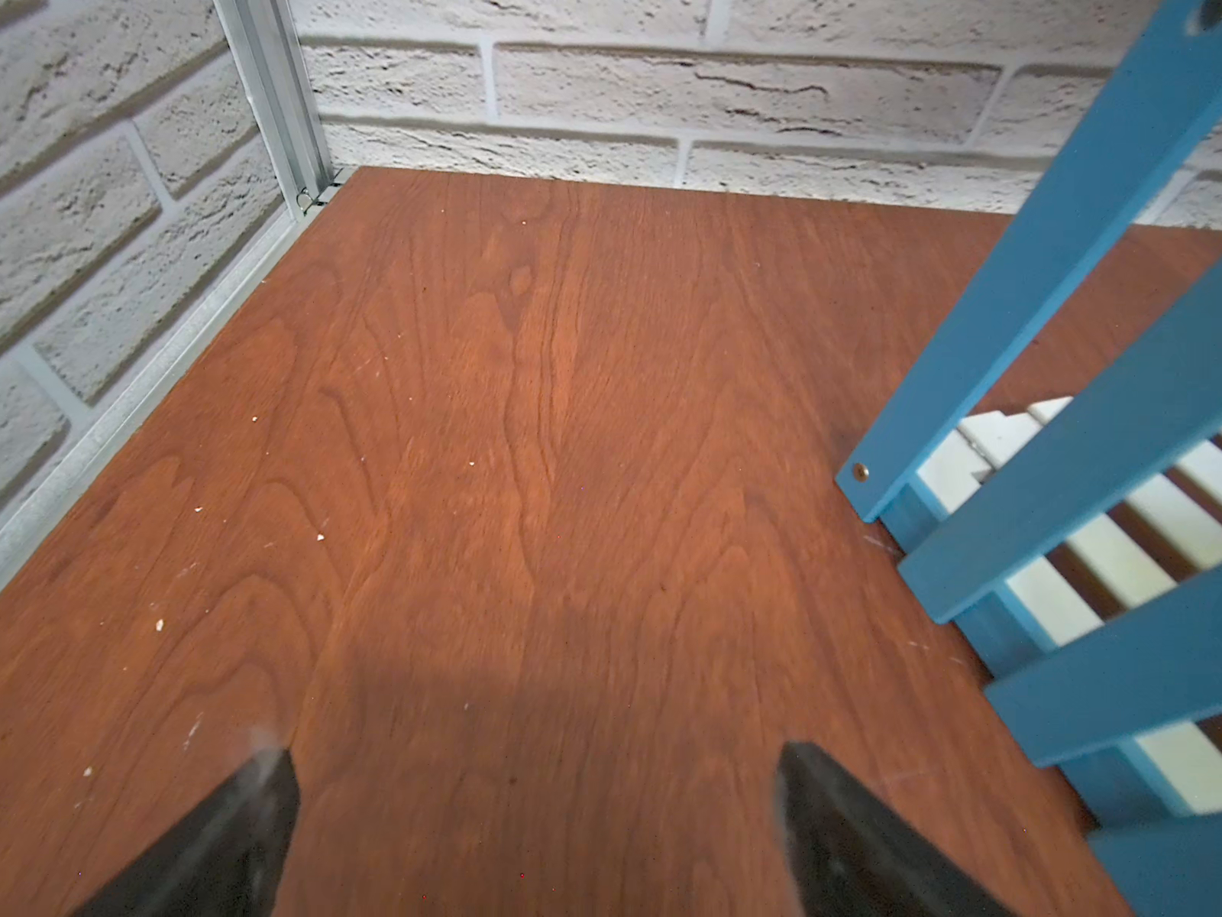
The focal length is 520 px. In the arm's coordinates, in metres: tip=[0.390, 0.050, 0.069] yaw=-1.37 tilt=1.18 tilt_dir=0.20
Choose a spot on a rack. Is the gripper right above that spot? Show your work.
Rack: pixel (1087, 475)
Going straight down, the gripper lands at: (543, 825)
Error right in the picture ~ 0.131 m
Error up in the picture ~ 0.055 m
Picture right, in the arm's axes = (cos(yaw), sin(yaw)) = (cos(-1.37), sin(-1.37)) = (0.199, -0.980)
Picture up, in the arm's axes = (-sin(yaw), cos(yaw)) = (0.980, 0.199)
Move = error right * picture right + error up * picture up = 0.131 * (0.199, -0.980) + 0.055 * (0.980, 0.199) = (0.080, -0.117) m
Goal = tip + move = (0.390, 0.050) + (0.080, -0.117) = (0.470, -0.067) m
Distance to move = sqrt(0.080**2 + (-0.117)**2) = 0.142 m
Lined up (within 0.02 m)? 0.142 >= 0.02, so no
